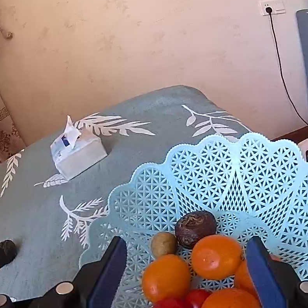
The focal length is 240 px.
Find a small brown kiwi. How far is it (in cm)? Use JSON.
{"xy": [164, 243], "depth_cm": 20.8}
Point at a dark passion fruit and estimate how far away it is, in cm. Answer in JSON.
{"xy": [195, 228], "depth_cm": 20.8}
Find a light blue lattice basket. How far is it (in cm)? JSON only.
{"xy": [265, 175], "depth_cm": 22.3}
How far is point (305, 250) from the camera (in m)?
0.164
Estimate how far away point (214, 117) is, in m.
0.416
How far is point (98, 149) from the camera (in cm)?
41.1
